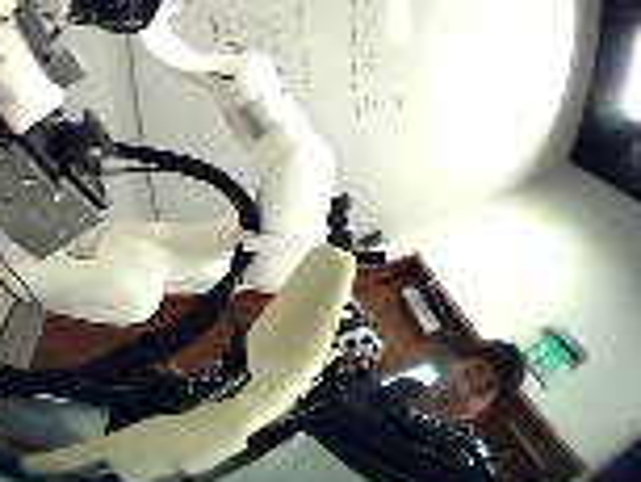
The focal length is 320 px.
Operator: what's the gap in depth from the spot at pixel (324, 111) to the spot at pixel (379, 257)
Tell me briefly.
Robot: The spot at pixel (379, 257) sits 42.6 cm further back.
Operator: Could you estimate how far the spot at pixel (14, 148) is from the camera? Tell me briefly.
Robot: I'd estimate 7.8 cm.
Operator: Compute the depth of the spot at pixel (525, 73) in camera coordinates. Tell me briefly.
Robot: 137.9 cm from the camera.
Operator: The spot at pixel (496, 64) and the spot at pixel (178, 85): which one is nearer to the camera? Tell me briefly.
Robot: The spot at pixel (178, 85) is nearer the lens.
